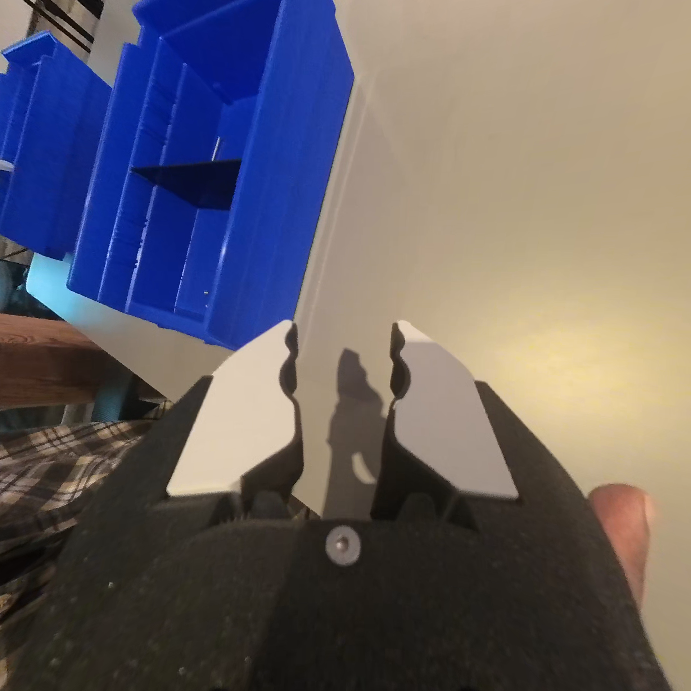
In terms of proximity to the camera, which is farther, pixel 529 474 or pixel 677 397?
pixel 677 397

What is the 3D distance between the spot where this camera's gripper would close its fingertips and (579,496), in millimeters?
104

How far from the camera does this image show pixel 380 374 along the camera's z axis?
9.33 inches

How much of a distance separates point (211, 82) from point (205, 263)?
20.6 cm

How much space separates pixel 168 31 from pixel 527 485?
46.6 centimetres

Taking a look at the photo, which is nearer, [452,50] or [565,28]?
[565,28]

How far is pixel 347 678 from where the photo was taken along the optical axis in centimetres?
3.7

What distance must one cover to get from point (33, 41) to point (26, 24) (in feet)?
16.624

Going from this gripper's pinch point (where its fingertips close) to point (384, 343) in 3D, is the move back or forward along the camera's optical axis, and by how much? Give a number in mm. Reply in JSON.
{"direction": "forward", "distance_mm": 95}

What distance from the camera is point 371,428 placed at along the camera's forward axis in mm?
236

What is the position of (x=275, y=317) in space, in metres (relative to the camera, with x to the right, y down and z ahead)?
(-0.061, -0.024, 0.253)

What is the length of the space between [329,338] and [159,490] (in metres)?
0.206

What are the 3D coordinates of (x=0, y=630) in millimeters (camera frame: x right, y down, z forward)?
(-277, 229, 233)

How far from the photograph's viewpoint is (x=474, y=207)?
0.217m

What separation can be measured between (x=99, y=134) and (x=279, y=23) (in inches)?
18.29

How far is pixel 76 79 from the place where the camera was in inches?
16.44

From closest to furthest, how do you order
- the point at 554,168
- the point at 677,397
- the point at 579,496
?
1. the point at 579,496
2. the point at 677,397
3. the point at 554,168

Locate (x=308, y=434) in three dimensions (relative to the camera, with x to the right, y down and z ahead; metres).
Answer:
(-0.033, 0.081, 0.262)

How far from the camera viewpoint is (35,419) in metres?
2.013

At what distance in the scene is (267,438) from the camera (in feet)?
0.236

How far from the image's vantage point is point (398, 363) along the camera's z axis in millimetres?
102

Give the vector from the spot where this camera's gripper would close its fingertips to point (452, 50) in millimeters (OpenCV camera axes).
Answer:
(87, -232, 93)

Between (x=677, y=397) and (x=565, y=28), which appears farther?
(x=565, y=28)

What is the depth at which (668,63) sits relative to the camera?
0.174m

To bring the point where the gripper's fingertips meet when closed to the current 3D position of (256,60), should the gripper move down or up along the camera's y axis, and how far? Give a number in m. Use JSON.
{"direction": "up", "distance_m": 0.280}

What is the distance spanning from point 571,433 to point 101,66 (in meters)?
0.903

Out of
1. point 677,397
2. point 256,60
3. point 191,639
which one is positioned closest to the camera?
point 191,639
